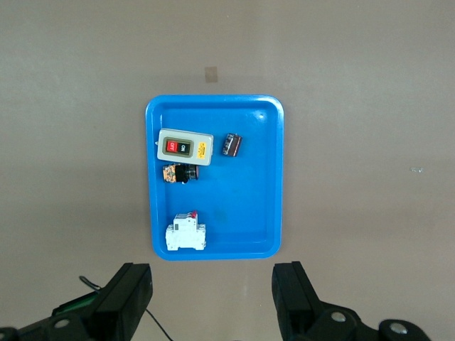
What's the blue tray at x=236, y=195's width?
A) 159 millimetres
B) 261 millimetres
B)
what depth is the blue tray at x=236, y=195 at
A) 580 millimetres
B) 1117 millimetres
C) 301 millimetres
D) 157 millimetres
A)
